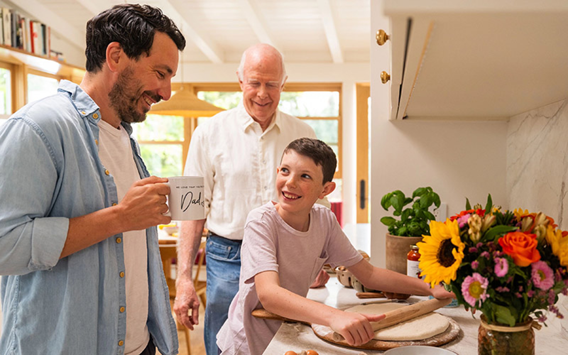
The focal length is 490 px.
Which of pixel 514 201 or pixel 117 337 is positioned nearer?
pixel 117 337

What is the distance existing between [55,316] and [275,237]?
0.58 meters

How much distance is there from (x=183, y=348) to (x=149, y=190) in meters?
2.91

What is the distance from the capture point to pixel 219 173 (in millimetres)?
1981

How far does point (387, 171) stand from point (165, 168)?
5318 mm

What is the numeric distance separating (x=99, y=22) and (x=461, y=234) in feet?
3.36

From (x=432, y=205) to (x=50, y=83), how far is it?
211 inches

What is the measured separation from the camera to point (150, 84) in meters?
1.31

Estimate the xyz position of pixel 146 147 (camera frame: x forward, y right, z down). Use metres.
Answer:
(6.92, -1.94, -0.42)

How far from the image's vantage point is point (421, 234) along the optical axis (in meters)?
1.67

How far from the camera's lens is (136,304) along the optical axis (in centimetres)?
134

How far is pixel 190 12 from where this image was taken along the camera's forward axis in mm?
5109

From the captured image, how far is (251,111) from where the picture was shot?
2.00m

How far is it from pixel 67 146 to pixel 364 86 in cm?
569

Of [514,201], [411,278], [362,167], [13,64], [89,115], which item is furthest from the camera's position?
[362,167]

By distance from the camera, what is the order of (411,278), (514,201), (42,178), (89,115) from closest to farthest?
(42,178), (89,115), (411,278), (514,201)

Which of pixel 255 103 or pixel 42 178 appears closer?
pixel 42 178

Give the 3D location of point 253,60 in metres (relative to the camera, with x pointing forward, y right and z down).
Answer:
(1.97, -0.12, -0.47)

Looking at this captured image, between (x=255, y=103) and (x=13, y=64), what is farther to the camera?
(x=13, y=64)

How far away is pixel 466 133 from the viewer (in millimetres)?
1967

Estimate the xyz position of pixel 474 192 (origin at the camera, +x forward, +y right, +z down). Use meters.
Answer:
(1.97, 0.77, 0.06)

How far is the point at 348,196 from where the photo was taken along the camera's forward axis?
21.2 feet

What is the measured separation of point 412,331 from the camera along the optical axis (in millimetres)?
1160
